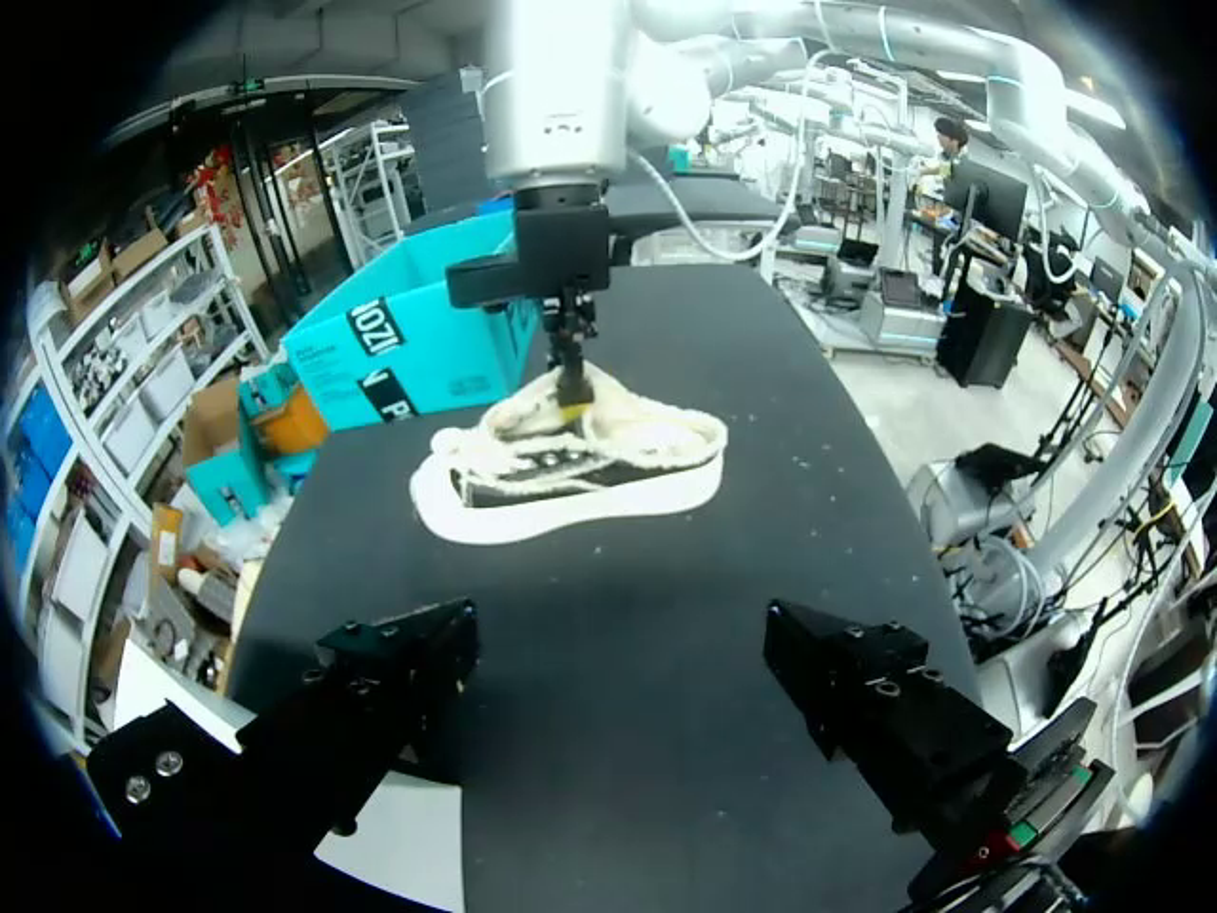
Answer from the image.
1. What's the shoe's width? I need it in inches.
4.7
